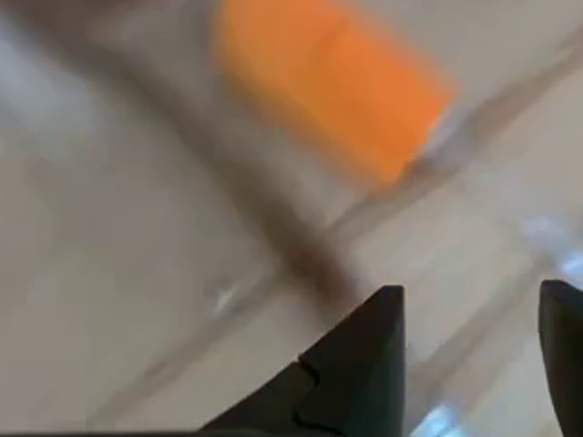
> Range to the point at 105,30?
13.4 cm.
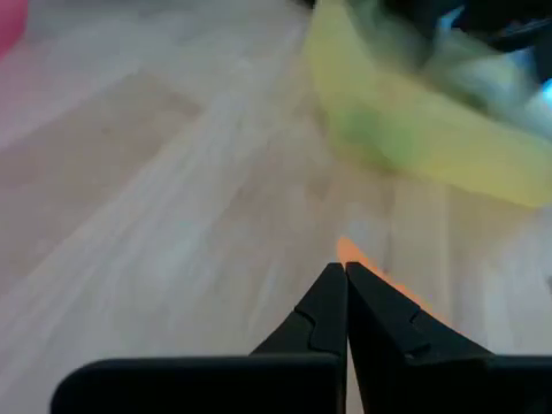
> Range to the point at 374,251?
21.2 cm.
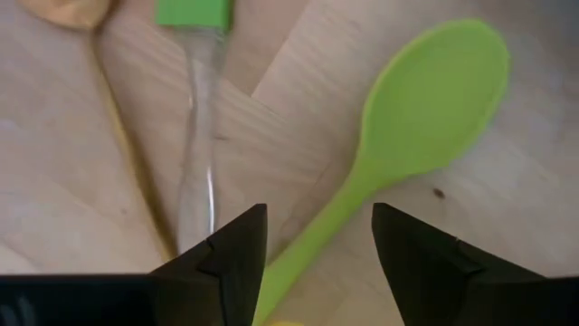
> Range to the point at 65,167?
14.4 cm.
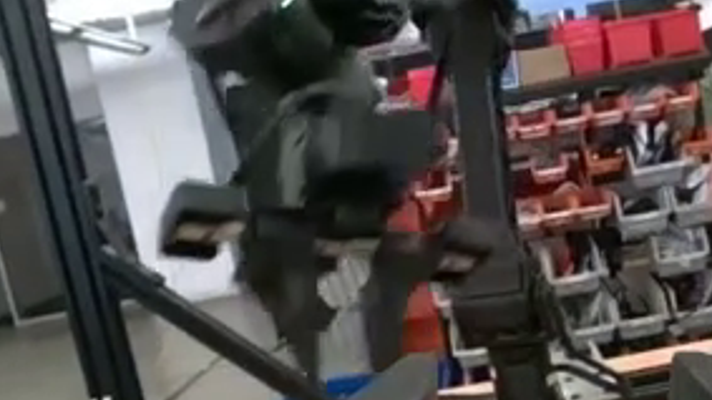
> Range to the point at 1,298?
530.9 cm.
